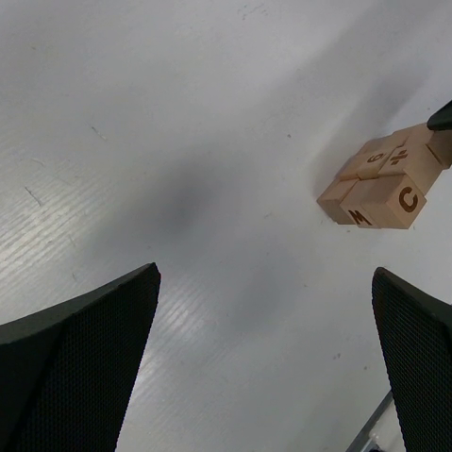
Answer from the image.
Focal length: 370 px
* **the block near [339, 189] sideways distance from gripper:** 6.0 centimetres right
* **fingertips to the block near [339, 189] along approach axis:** 16.2 centimetres
